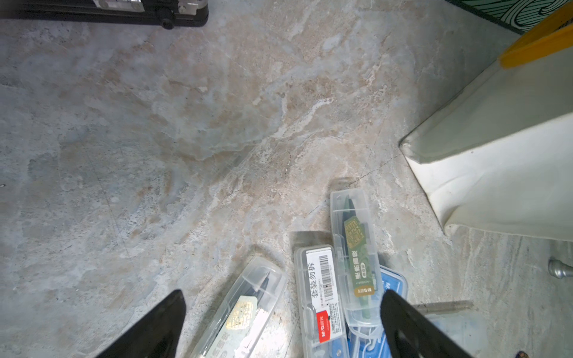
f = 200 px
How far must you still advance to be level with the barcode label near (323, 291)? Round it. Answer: 7 cm
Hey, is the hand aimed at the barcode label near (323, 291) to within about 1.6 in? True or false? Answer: false
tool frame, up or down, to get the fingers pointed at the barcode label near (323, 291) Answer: down
